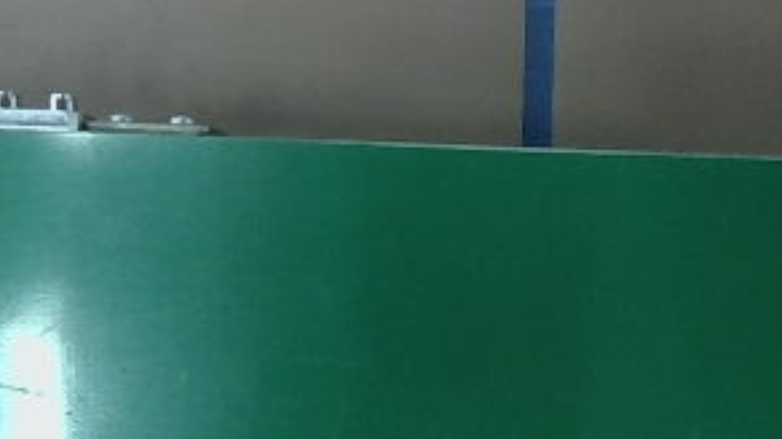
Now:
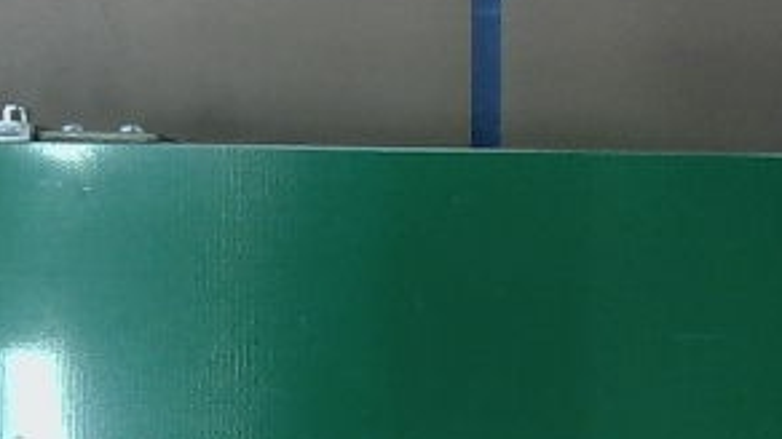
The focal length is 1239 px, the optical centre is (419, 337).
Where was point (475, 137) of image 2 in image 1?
[524, 132]
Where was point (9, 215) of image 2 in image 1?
[51, 207]
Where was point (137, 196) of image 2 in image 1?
[184, 190]
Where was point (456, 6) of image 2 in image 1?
out of view
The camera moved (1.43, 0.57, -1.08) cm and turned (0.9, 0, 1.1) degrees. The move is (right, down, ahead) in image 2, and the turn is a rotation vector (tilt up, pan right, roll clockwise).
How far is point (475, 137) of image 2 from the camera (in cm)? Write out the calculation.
Match in image 1: (524, 132)
Lens distortion: small
With the camera's turn undone = (524, 132) rotated by (-0.9, 0, -1.1) degrees = (520, 150)
Shift in x = 520 - 475 = 45 px
Pixels from centre = 520 - 419 = 101 px
Depth = (focal length * move right - pixels from centre * move ahead) / shift = (1239 * 1.43 - 101 * (-1.08)) / 45 = (1771.77 - (-109.08)) / 45 = 1880.85 / 45 = 41.8 cm
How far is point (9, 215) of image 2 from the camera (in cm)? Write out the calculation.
Match in image 1: (51, 207)
Lens distortion: small
With the camera's turn undone = (51, 207) rotated by (-0.9, 0, -1.1) degrees = (49, 234)
Shift in x = 49 - 9 = 40 px
Pixels from centre = 49 - 419 = -370 px
Depth = (focal length * move right - pixels from centre * move ahead) / shift = (1239 * 1.43 - (-370) * (-1.08)) / 40 = (1771.77 - 399.6) / 40 = 1372.17 / 40 = 34.3 cm
